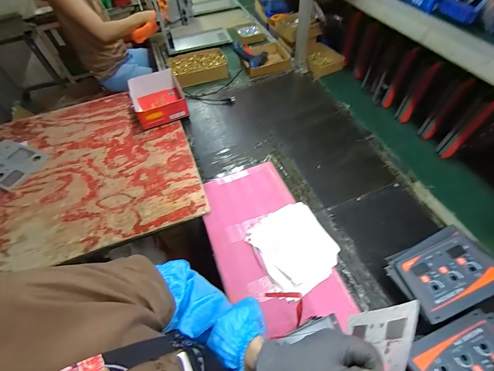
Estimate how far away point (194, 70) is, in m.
1.215
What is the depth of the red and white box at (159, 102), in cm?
106.6
